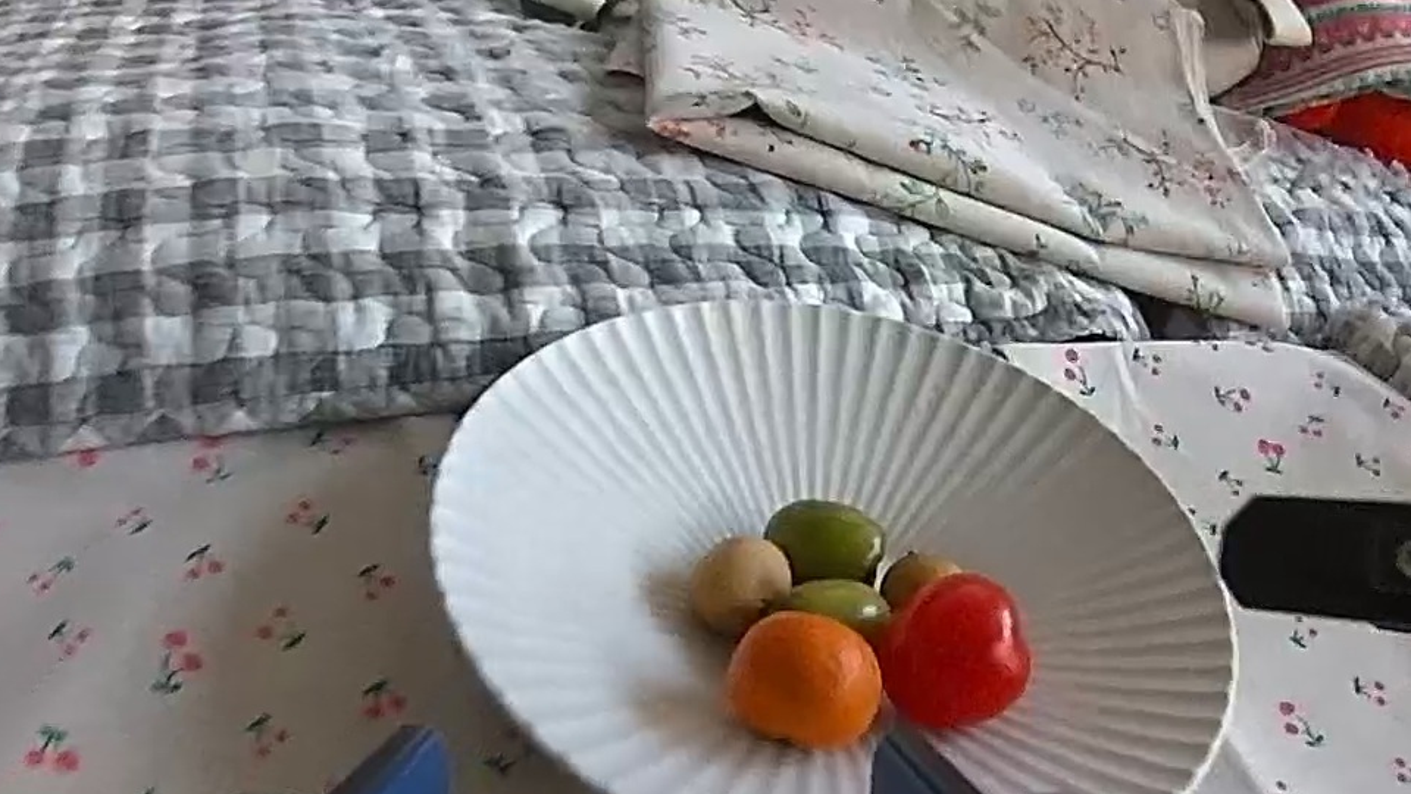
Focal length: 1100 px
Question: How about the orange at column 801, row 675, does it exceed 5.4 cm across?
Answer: No.

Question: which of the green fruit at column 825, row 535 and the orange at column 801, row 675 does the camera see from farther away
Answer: The green fruit.

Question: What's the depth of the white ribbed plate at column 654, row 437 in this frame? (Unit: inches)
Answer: Approx. 12.9 in.

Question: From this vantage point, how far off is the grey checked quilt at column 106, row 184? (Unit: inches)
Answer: Approx. 13.0 in.

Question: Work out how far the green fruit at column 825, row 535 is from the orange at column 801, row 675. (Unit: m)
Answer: Approx. 0.065 m.

